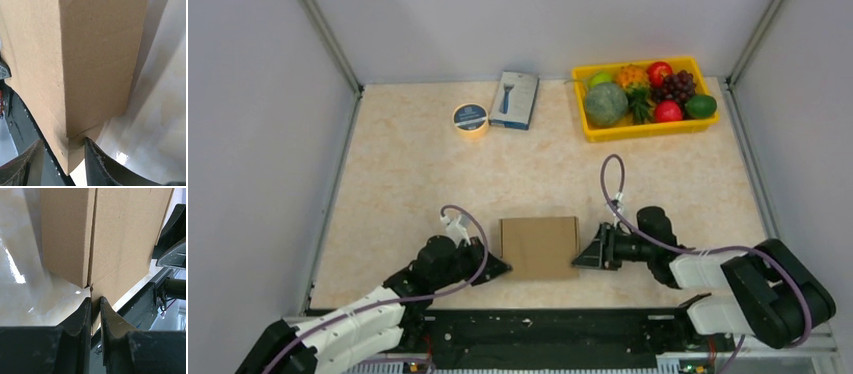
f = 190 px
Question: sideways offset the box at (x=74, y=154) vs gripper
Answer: Right 8 millimeters.

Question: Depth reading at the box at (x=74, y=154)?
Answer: Roughly 149 millimeters.

